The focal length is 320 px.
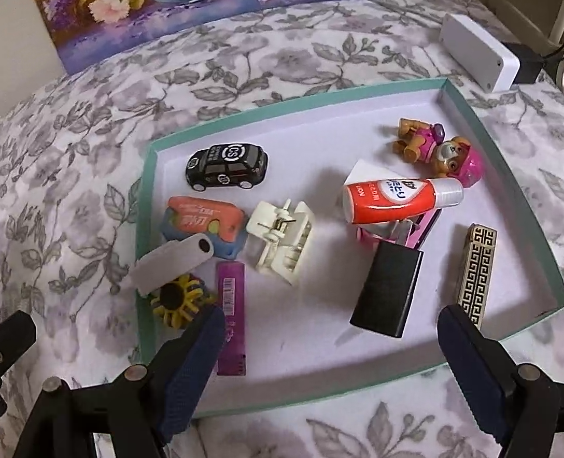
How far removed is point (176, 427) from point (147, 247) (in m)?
0.192

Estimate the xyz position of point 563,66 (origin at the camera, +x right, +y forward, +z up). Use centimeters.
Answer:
(35.0, 24.5, 21.2)

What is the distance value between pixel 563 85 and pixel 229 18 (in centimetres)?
49.9

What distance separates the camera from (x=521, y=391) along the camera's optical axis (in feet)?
0.182

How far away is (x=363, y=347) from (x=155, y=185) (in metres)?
0.219

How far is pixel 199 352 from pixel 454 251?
192 mm

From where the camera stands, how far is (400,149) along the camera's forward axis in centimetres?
24.7

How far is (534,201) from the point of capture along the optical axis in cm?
21.0

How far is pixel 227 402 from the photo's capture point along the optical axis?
0.194 metres

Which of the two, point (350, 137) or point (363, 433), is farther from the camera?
point (350, 137)

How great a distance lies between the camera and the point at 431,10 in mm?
360

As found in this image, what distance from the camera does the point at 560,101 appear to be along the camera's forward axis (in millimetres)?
252

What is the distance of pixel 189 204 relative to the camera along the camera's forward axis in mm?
241

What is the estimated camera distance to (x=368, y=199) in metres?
0.167

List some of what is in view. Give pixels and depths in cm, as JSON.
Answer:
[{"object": "teal tray", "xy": [496, 158], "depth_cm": 20.9}, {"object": "black block", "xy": [385, 290], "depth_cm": 16.2}, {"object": "patterned bar", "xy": [478, 274], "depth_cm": 18.2}]

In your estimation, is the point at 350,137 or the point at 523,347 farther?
the point at 350,137

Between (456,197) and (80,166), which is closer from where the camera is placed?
(456,197)

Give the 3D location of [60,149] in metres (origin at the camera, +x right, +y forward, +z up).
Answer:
(-0.315, 0.356, 0.105)
